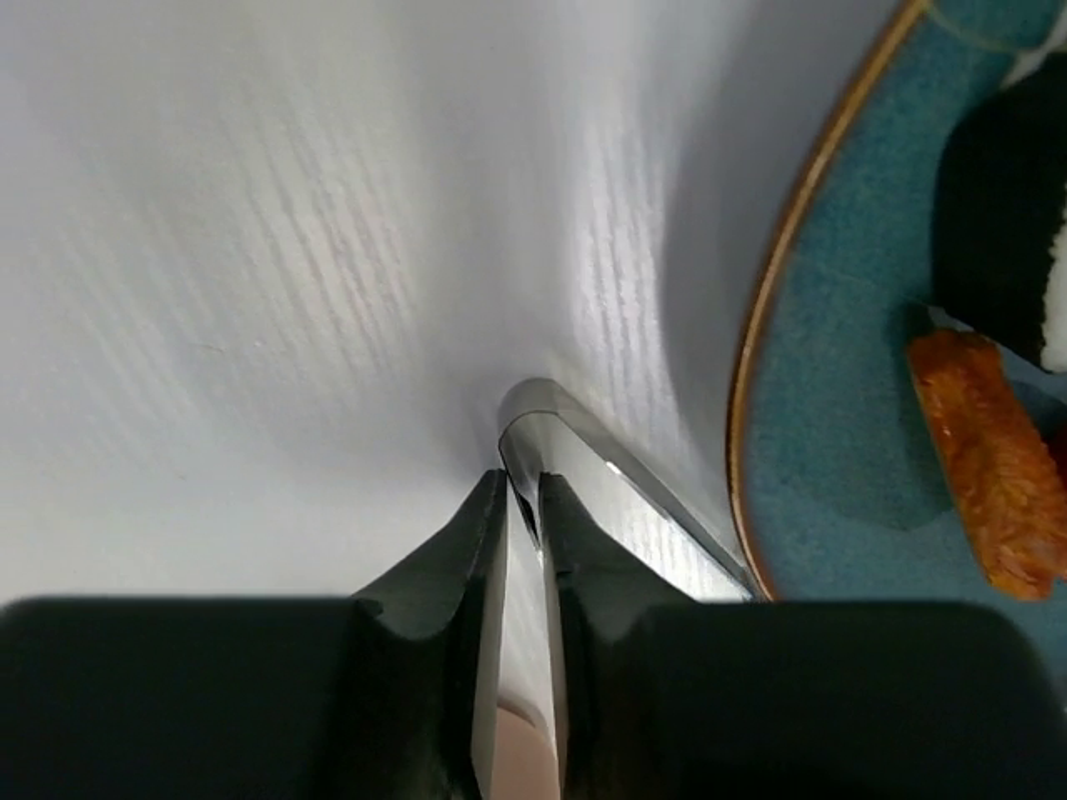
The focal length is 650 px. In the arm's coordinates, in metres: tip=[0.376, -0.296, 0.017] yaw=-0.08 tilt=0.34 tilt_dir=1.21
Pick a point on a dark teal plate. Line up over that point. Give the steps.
Dark teal plate: pixel (842, 507)
Where the gripper would land: (526, 482)
Offset right in the image ≈ 0.067 m
Offset up in the image ≈ 0.004 m
Image right, in the arm's axes = (cos(yaw), sin(yaw)) = (cos(-0.08), sin(-0.08)) = (0.997, -0.080)
Image up, in the arm's axes = (-sin(yaw), cos(yaw)) = (0.080, 0.997)
Move = offset right * image right + offset up * image up = 0.067 * (0.997, -0.080) + 0.004 * (0.080, 0.997) = (0.067, -0.001) m
Goal = tip + move = (0.376, -0.296) + (0.067, -0.001) = (0.443, -0.297) m
Length of the move = sqrt(0.067^2 + (-0.001)^2) = 0.067 m
Already lined up (within 0.02 m)? 0.067 >= 0.02, so no
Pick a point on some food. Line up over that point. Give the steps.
Food: pixel (1006, 484)
Where the gripper would land: (526, 482)
Offset right in the image ≈ 0.083 m
Offset up in the image ≈ 0.023 m
Image right, in the arm's axes = (cos(yaw), sin(yaw)) = (cos(-0.08), sin(-0.08)) = (0.997, -0.080)
Image up, in the arm's axes = (-sin(yaw), cos(yaw)) = (0.080, 0.997)
Move = offset right * image right + offset up * image up = 0.083 * (0.997, -0.080) + 0.023 * (0.080, 0.997) = (0.085, 0.016) m
Goal = tip + move = (0.376, -0.296) + (0.085, 0.016) = (0.461, -0.280) m
Length of the move = sqrt(0.085^2 + 0.016^2) = 0.086 m
Already lined up (within 0.02 m)? 0.086 >= 0.02, so no
